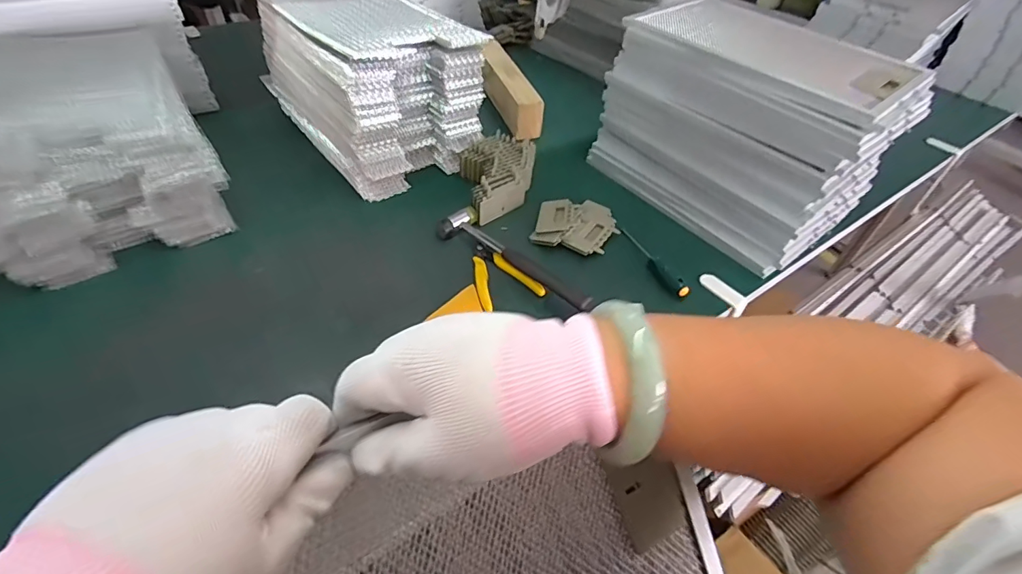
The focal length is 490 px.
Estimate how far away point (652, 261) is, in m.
0.631
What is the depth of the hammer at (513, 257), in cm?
60.7
